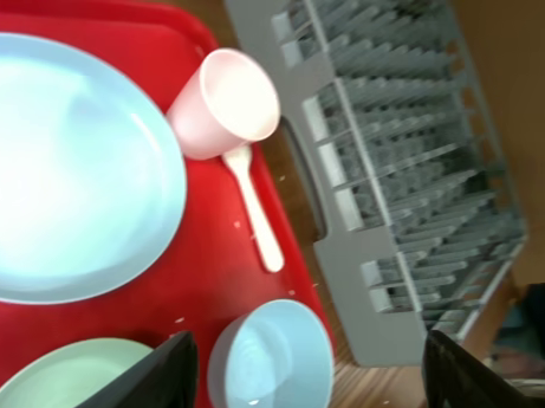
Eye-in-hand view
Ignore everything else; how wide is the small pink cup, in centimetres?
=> 9.3 cm
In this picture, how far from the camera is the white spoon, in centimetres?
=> 38.9 cm
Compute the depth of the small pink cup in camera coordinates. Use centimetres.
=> 32.8 cm
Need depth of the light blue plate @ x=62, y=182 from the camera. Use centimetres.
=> 27.2 cm
